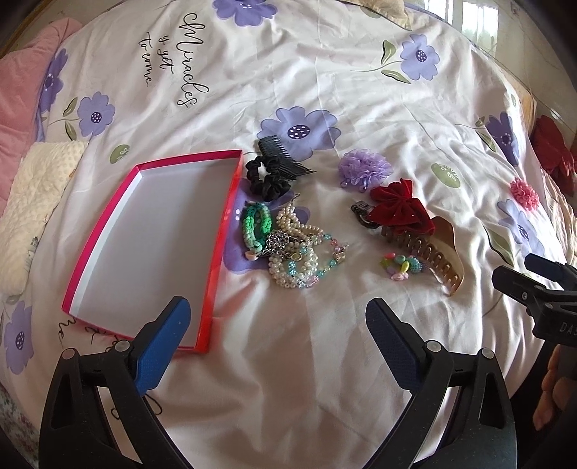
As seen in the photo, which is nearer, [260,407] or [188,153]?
[260,407]

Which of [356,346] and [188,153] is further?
[188,153]

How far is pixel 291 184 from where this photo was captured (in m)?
0.332

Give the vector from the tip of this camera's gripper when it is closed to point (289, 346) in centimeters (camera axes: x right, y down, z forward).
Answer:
(0.9, 5.9, 4.5)

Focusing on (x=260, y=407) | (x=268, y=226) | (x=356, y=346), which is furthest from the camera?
(x=268, y=226)

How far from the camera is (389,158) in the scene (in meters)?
0.335

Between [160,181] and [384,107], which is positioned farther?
[384,107]

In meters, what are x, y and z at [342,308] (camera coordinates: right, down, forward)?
(0.059, 0.065, 0.191)

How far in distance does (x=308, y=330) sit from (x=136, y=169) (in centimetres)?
39.0

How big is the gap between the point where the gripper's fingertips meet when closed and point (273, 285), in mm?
101

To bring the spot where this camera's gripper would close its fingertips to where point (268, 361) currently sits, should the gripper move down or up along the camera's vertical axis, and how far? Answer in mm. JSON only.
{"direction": "down", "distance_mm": 72}

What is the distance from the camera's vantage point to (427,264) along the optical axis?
0.207 meters

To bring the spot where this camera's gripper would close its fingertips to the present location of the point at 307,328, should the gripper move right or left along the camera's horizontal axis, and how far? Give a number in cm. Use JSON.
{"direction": "right", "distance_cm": 2.6}

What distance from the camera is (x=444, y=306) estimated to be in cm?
17.2

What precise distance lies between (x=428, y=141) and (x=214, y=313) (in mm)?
509

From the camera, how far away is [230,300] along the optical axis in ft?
0.704

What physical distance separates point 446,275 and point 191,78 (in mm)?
599

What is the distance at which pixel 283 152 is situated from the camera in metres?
0.380

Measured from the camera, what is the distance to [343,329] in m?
0.177

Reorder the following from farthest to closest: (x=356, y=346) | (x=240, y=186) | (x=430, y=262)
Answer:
(x=240, y=186)
(x=430, y=262)
(x=356, y=346)

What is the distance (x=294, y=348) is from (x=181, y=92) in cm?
55.1

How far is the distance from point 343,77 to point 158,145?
1.506 ft

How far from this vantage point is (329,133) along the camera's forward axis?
38.6cm

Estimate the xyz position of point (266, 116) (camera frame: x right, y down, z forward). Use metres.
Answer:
(-0.025, -0.250, 0.413)

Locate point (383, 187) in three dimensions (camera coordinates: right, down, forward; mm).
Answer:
(144, -68, 277)

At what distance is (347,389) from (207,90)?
581 millimetres

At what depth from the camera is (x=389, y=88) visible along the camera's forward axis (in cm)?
43.7
